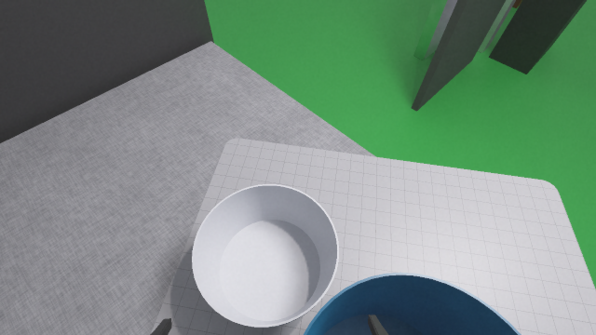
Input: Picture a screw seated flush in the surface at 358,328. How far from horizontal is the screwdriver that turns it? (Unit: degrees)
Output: 90 degrees.
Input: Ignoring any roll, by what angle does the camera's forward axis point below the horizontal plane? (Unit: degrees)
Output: 55 degrees.
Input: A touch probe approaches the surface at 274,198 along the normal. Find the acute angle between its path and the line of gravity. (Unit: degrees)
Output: 80 degrees.
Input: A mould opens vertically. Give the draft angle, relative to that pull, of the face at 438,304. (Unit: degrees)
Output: 4 degrees.
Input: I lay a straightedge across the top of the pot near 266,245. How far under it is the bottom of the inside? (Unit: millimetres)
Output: 52 mm.
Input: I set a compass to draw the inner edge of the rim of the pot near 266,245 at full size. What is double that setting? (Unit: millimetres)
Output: 117 mm.
